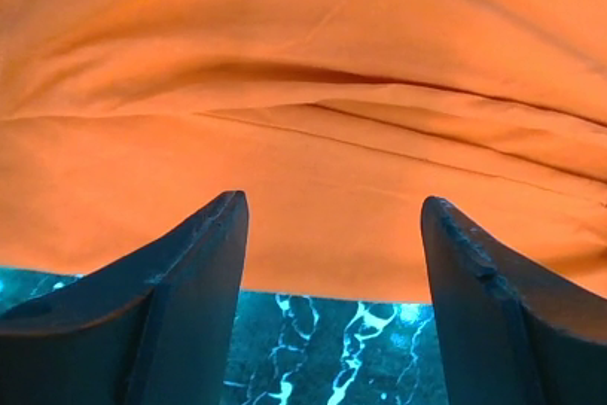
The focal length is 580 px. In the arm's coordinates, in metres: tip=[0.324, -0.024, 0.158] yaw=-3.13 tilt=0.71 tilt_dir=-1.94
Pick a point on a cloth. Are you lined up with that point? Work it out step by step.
Cloth: pixel (168, 30)
Where the gripper would land if lowered vertically: (247, 114)
Gap right in the picture ~ -0.036 m
Gap up in the picture ~ 0.040 m
Picture right, in the arm's axes = (cos(yaw), sin(yaw)) = (cos(-3.13), sin(-3.13)) = (-1.000, -0.012)
Picture up, in the arm's axes = (-sin(yaw), cos(yaw)) = (0.012, -1.000)
Move = gap right * picture right + gap up * picture up = -0.036 * (-1.000, -0.012) + 0.040 * (0.012, -1.000) = (0.036, -0.040) m
Goal = tip + move = (0.324, -0.024) + (0.036, -0.040) = (0.360, -0.064) m
Length of the move = sqrt(0.036**2 + (-0.040)**2) = 0.054 m
Lined up (within 0.02 m)? 0.054 >= 0.02, so no
